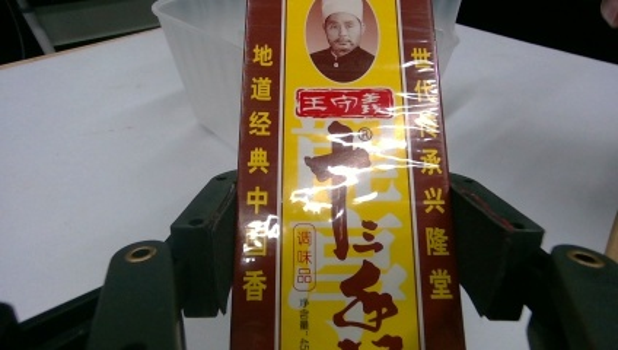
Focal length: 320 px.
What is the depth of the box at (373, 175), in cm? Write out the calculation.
True size ≈ 5.2 cm
Edge pixels: (238, 175), (448, 175)
Apparent size = 448 - 238 = 210 px
Distance from the camera = focal length · true size / apparent size = 320 · 5.2 / 210 = 7.9 cm
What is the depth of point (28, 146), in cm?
24.2
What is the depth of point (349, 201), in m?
0.08
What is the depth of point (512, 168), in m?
0.25
